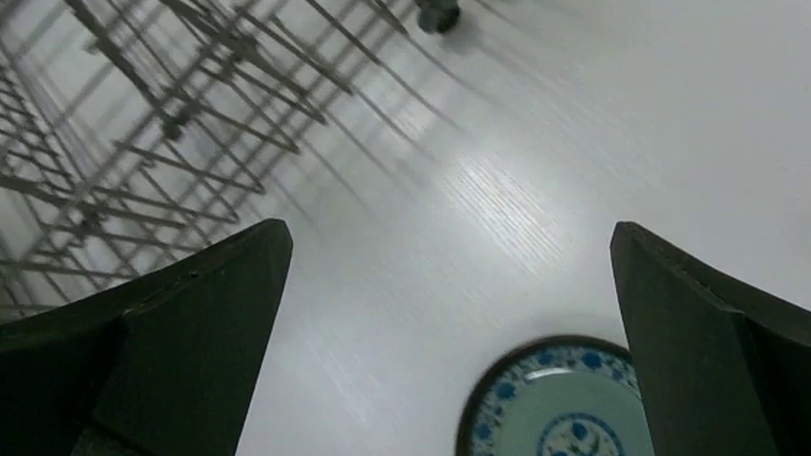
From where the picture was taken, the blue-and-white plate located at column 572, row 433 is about 35.2cm away.
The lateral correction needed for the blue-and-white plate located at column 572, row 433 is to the right.
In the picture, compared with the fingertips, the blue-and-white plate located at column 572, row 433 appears lower.
